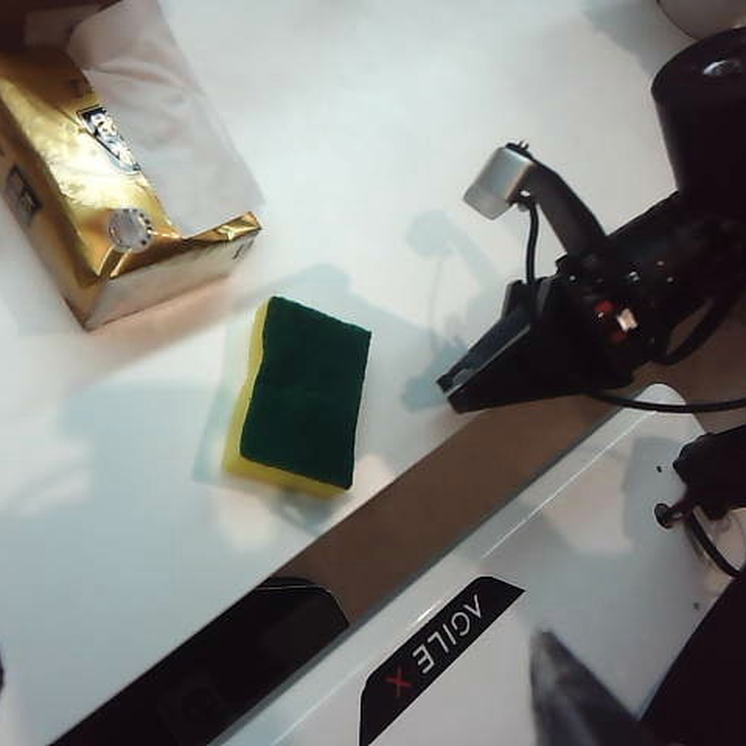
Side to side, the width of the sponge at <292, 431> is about 0.070 m.
